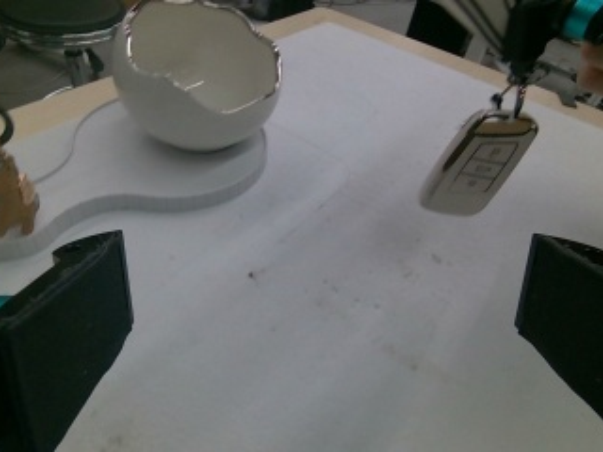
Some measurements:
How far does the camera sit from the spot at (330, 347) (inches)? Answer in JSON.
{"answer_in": 10.1}
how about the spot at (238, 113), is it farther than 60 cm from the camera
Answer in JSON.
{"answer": false}
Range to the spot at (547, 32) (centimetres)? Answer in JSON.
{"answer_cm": 15.8}
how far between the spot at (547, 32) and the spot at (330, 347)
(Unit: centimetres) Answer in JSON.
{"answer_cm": 19.3}
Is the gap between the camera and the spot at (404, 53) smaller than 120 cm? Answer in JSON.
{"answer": true}
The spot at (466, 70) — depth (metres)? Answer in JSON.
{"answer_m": 0.655}
